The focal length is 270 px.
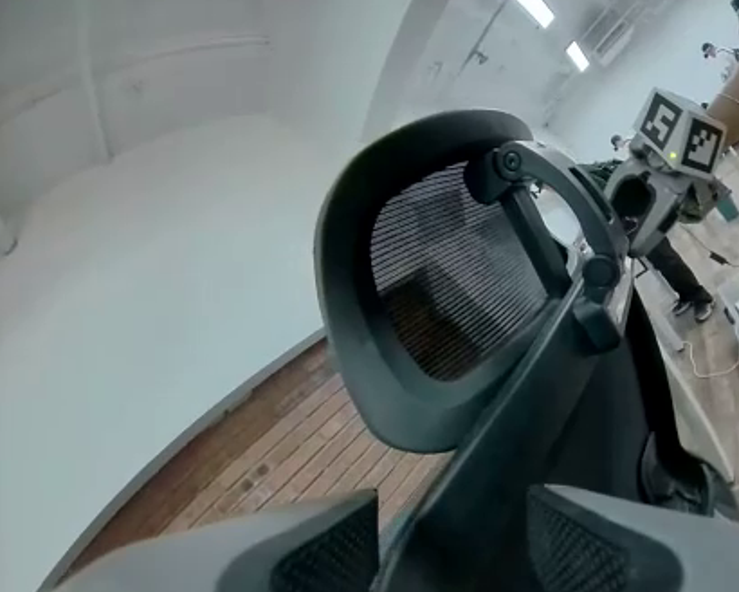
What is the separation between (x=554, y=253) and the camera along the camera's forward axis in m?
0.182

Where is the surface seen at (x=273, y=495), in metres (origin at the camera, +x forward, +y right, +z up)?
(0.741, -0.348, -0.610)

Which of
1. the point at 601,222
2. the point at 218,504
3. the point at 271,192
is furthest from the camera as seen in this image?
the point at 271,192

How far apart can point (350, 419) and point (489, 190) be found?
912 mm

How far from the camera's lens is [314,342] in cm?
102.6

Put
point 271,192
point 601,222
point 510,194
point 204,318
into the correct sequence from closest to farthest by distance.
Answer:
point 601,222, point 510,194, point 204,318, point 271,192

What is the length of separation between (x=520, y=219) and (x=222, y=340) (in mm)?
960

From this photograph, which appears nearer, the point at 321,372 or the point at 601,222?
the point at 601,222

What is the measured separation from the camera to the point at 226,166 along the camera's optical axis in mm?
1358

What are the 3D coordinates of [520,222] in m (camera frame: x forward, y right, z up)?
(0.183, 0.109, 0.059)

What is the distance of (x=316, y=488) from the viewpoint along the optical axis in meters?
0.773

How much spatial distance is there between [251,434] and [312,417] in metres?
0.213

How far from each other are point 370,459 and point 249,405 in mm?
457

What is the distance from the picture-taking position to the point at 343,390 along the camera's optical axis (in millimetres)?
974

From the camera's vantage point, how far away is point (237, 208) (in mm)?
1214

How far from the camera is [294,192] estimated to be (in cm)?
132.3

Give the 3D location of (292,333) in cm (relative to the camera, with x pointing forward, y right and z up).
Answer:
(96.7, -27.0, -12.3)

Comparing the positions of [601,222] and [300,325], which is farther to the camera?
[300,325]

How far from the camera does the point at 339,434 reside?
34.79 inches

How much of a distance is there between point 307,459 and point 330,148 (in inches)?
58.43

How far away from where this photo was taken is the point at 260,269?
1.068m

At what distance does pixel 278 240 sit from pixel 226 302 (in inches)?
12.87

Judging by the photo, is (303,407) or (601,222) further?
(303,407)
